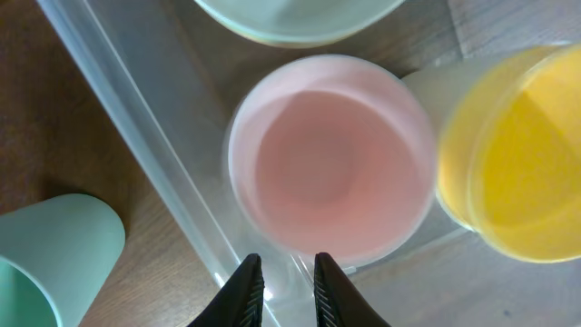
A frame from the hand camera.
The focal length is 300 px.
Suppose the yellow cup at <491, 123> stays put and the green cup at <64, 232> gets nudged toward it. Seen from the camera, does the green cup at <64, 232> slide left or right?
right
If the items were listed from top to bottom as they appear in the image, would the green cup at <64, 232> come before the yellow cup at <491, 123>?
no
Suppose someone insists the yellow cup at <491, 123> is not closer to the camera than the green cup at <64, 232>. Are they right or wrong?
wrong
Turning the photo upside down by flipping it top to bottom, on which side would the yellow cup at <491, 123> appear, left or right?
right
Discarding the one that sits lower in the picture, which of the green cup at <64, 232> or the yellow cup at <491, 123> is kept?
the yellow cup
